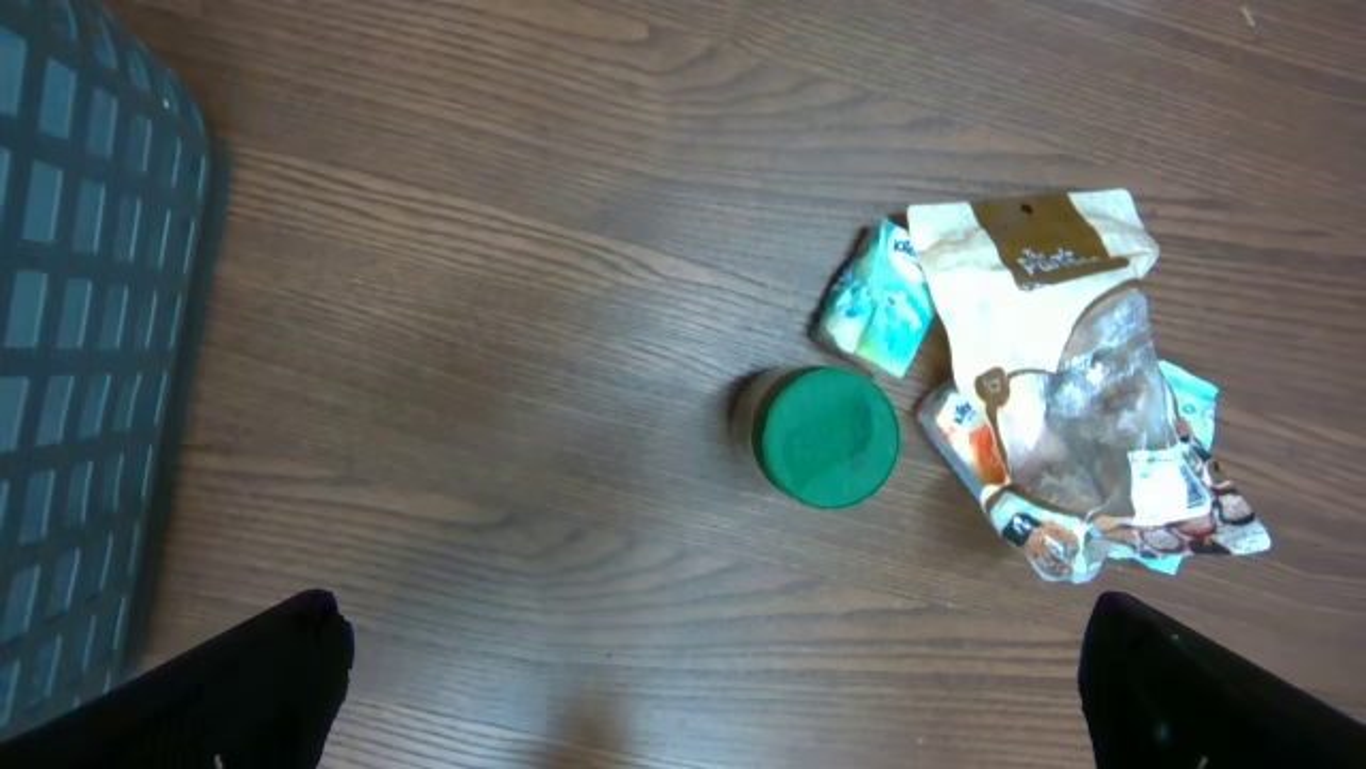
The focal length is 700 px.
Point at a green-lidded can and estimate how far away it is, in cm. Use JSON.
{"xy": [818, 428], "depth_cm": 31.5}
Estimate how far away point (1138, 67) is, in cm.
41.7
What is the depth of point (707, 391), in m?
0.394
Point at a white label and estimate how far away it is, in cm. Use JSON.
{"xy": [1168, 494], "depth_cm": 35.7}
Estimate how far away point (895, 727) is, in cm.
41.0
